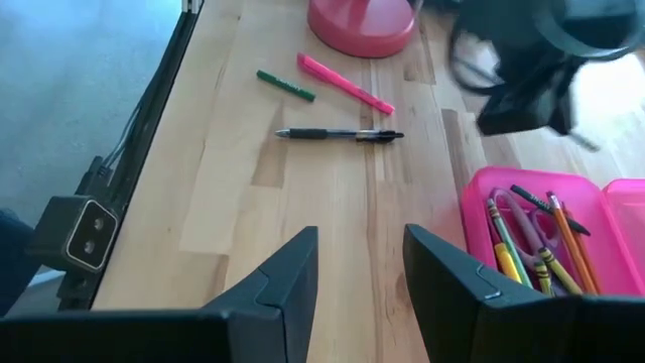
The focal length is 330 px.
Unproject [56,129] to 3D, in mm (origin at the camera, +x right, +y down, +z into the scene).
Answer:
(-962, -195, 1145)

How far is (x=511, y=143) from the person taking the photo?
391 millimetres

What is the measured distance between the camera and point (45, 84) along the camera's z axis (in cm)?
122.7

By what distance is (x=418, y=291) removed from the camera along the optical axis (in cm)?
8.9

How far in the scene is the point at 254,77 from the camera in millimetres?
378

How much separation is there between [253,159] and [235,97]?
0.084 m

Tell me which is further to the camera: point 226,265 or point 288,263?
point 226,265

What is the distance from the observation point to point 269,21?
1.407ft

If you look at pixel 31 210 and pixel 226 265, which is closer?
pixel 226 265

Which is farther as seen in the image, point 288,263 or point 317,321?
point 317,321

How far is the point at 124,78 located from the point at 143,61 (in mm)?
116

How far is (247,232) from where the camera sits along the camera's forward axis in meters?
0.288

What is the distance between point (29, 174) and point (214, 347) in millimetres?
1406

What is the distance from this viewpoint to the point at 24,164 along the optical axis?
3.514 feet

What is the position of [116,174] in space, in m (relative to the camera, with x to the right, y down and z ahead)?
(-0.192, -0.009, 0.293)

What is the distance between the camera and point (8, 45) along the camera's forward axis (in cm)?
128.0

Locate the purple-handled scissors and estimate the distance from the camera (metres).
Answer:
[529, 227], 0.320 metres

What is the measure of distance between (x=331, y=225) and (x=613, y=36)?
257 millimetres
